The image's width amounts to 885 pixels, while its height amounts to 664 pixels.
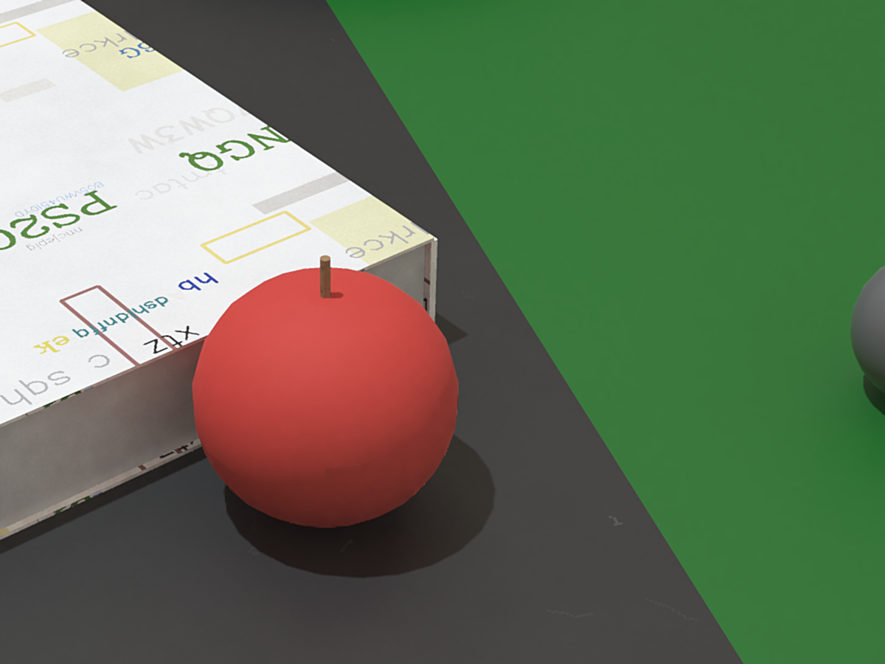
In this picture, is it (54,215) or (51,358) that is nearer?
(51,358)

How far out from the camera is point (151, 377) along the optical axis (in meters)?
0.507

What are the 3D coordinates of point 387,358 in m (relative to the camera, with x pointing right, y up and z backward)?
(-0.012, -0.006, -0.473)

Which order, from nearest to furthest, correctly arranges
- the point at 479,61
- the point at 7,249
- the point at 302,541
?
the point at 302,541, the point at 7,249, the point at 479,61

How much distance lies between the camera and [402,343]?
18.78 inches

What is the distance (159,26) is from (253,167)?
0.155 metres

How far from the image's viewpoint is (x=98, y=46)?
62.9 cm

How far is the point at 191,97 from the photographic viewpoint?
60.5cm

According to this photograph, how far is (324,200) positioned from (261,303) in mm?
85

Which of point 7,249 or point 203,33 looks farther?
point 203,33

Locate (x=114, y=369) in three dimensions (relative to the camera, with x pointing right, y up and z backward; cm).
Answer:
(-7.7, -0.9, -49.8)

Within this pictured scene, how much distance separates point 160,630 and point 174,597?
0.43 inches

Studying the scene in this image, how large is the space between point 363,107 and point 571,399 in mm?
162

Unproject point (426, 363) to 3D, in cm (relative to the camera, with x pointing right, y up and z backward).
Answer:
(-0.4, -0.7, -48.0)

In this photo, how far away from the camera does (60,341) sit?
1.662 feet

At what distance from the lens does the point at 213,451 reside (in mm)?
484

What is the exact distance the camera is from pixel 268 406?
46.9cm

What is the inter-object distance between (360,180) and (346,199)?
72 mm

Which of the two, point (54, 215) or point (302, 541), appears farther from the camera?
point (54, 215)

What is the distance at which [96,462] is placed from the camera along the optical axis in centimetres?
50.9

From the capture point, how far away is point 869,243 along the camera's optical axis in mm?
613

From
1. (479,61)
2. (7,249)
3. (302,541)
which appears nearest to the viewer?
(302,541)

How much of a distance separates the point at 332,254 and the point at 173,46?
0.186 metres
